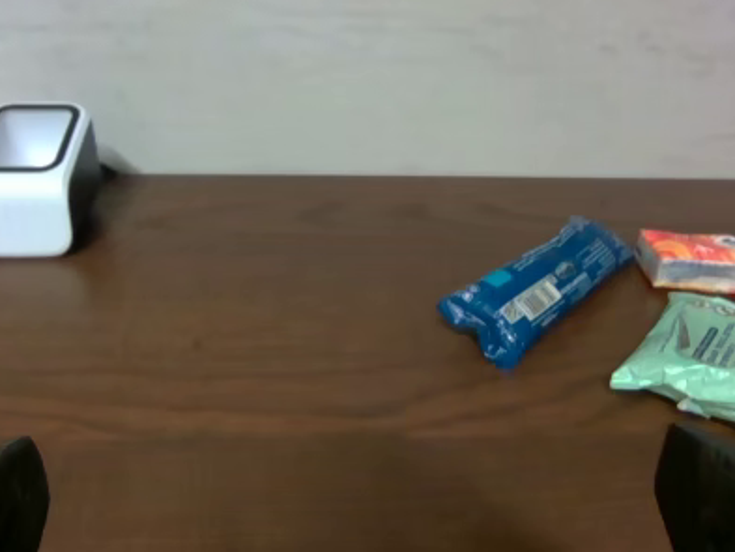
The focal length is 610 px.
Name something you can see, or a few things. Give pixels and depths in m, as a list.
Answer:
- scanner (21,178): 0.416 m

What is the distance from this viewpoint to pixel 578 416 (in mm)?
344

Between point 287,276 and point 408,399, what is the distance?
15.0cm

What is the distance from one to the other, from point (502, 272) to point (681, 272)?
158 millimetres

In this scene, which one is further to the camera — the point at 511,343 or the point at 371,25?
the point at 371,25

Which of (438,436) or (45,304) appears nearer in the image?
(438,436)

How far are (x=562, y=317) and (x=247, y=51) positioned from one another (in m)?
0.35

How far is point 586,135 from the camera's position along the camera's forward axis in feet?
2.04

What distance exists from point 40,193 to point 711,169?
0.65 metres

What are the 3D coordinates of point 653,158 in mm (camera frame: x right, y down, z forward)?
(298, -123, 642)

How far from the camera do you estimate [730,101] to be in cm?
61.7

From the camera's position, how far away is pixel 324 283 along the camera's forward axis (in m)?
0.45

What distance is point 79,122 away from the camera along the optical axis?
1.544 feet

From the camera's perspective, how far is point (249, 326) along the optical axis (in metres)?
0.40

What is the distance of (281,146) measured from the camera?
1.948 ft

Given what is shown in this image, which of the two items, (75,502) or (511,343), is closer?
(75,502)

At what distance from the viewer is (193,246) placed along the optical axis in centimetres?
48.3

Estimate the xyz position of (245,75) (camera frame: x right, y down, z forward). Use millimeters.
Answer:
(-112, -184, 549)
